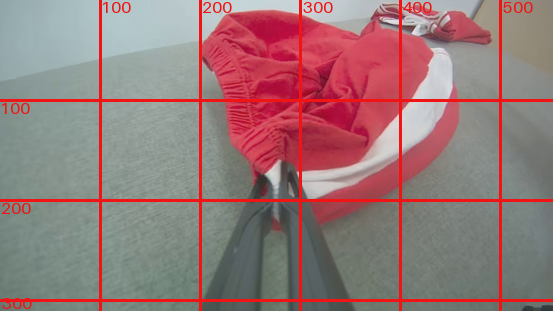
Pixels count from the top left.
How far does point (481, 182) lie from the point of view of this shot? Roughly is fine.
Approx. 19 cm
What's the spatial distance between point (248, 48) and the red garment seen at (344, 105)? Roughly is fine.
Approx. 9 cm
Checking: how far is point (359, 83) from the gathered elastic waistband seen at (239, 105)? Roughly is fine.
Approx. 10 cm
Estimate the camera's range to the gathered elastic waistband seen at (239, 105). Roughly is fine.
Approx. 15 cm
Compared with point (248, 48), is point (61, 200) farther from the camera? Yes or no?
No
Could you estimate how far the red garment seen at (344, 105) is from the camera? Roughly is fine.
Approx. 16 cm
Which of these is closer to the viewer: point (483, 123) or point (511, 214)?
Point (511, 214)
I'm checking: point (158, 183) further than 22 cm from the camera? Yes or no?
No
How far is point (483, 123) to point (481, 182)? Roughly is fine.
Approx. 10 cm
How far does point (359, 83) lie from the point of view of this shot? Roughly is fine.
Approx. 17 cm
